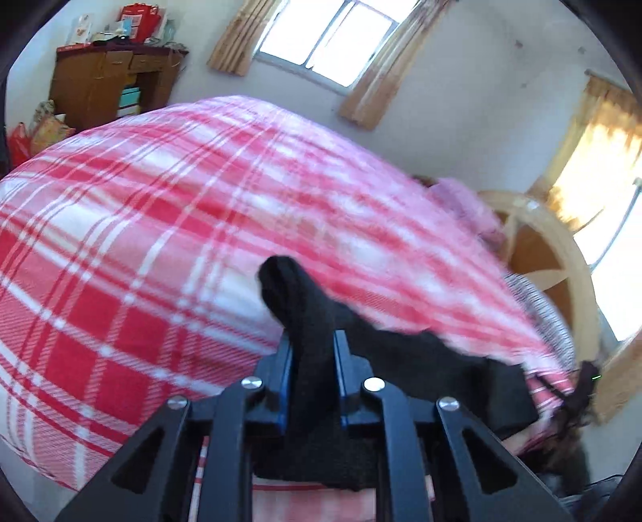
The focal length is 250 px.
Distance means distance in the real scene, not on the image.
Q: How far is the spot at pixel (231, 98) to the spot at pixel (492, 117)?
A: It comes to 223.6 cm.
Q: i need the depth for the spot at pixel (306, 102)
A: I'd say 177.6 cm.
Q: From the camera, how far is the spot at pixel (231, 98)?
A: I'd say 85.2 cm.
